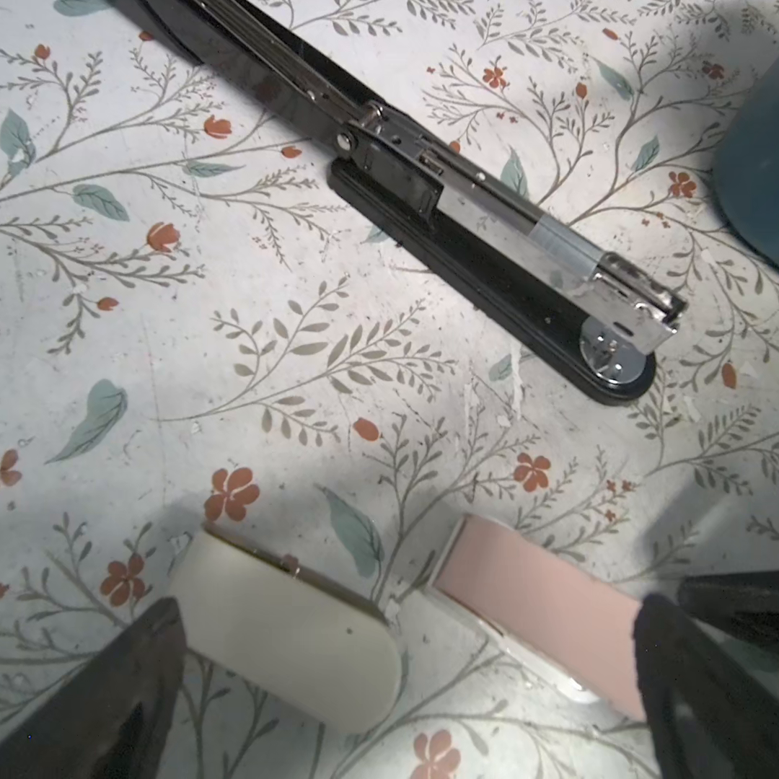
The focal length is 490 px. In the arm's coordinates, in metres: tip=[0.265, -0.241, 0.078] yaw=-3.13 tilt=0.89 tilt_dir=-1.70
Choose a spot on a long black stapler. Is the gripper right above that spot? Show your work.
Long black stapler: at (573, 299)
Where the gripper would land: (383, 616)
Offset right in the picture ≈ 0.070 m
Offset up in the picture ≈ 0.094 m
Picture right, in the arm's axes = (cos(yaw), sin(yaw)) = (cos(-3.13), sin(-3.13)) = (-1.000, -0.012)
Picture up, in the arm's axes = (-sin(yaw), cos(yaw)) = (0.012, -1.000)
Move = offset right * picture right + offset up * picture up = 0.070 * (-1.000, -0.012) + 0.094 * (0.012, -1.000) = (-0.069, -0.095) m
Goal = tip + move = (0.265, -0.241) + (-0.069, -0.095) = (0.196, -0.336) m
Length of the move = sqrt((-0.069)^2 + (-0.095)^2) = 0.117 m
Lined up (within 0.02 m)? 0.117 >= 0.02, so no
